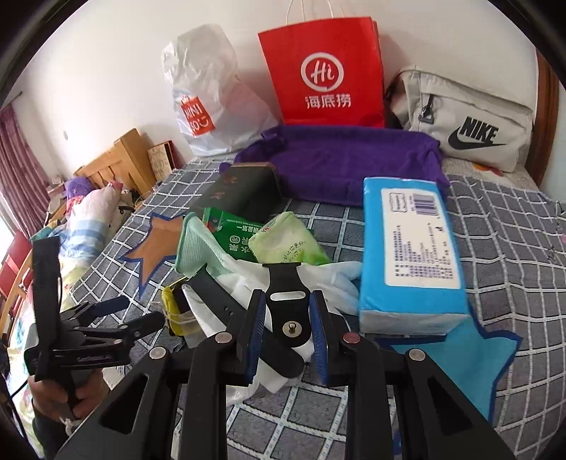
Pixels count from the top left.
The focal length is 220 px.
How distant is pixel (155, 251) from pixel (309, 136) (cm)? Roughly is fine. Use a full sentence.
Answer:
As the crow flies, pixel (309, 136) to pixel (155, 251) is 38 centimeters.
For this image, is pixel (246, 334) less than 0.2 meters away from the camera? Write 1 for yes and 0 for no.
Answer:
1
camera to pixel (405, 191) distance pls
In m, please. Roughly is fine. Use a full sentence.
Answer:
Relative to the camera, pixel (405, 191) sits at a depth of 0.20 meters.
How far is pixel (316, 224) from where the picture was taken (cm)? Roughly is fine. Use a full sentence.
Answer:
Measured from the camera, pixel (316, 224) is 28 centimeters away.
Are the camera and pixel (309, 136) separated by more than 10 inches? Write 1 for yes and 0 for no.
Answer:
1
